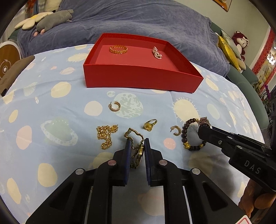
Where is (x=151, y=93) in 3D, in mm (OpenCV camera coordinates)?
(26, -37, 204)

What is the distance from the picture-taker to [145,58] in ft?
0.97

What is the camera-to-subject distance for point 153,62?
0.29 meters

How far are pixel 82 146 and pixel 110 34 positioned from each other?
0.35 m

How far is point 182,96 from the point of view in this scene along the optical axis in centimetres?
22.0

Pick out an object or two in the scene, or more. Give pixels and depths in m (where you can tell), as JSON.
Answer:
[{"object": "gold bracelet", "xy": [118, 49]}, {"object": "gold watch", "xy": [138, 152], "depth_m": 0.122}, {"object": "gold ring", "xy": [149, 124]}, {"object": "blue-covered sofa", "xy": [138, 20]}, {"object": "red box", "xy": [138, 77], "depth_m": 0.181}, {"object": "gold chain", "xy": [105, 136]}]

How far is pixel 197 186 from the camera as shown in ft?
0.16

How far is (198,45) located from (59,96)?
1.09m

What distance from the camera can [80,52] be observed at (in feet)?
0.86

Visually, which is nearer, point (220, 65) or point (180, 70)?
point (180, 70)

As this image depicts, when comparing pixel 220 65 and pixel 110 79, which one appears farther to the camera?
pixel 220 65

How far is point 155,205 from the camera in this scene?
92 mm

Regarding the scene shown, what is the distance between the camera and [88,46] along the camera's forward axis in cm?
29.4

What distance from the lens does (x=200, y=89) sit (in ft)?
0.86

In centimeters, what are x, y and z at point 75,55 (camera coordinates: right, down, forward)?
(-18.7, -17.3, 24.8)

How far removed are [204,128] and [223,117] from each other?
17.4 cm

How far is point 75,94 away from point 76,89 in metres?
0.01

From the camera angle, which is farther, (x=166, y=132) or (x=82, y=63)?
(x=82, y=63)
